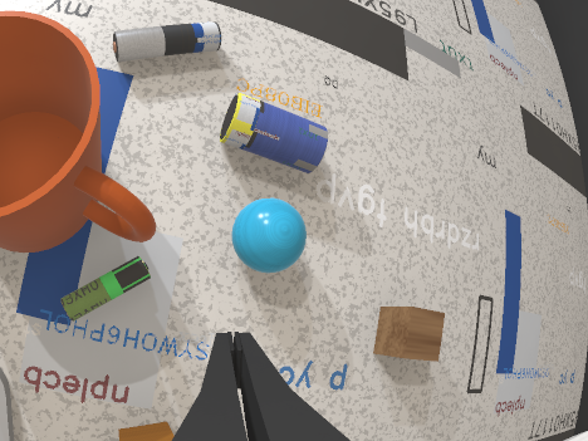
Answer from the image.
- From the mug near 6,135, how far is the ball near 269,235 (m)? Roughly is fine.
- ~0.16 meters
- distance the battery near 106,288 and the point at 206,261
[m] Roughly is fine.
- ~0.06 meters
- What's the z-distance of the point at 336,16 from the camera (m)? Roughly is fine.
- ~0.32 meters
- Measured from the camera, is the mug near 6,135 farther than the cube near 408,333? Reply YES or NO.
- NO
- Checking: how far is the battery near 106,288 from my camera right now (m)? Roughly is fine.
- ~0.19 meters
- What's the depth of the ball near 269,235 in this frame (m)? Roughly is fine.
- ~0.20 meters
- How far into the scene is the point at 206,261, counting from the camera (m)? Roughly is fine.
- ~0.23 meters
